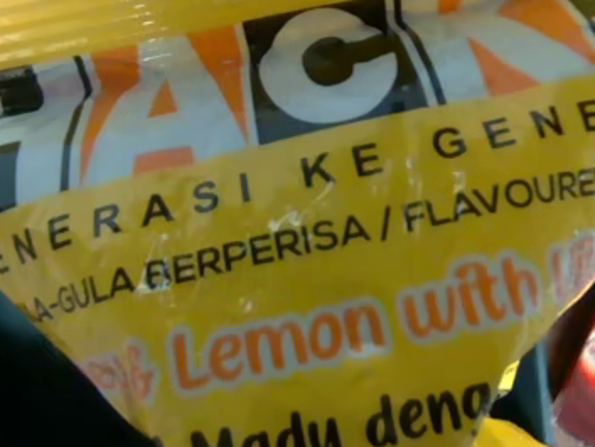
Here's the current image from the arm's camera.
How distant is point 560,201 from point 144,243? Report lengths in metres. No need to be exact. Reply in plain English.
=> Approximately 0.05 metres.
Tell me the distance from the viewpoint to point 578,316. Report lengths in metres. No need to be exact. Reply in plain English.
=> I'd estimate 0.23 metres.
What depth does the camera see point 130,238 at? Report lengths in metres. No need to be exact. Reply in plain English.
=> 0.06 metres.
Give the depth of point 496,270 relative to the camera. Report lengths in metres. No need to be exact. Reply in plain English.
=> About 0.06 metres from the camera.
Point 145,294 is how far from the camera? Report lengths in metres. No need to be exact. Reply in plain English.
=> Its depth is about 0.06 metres.
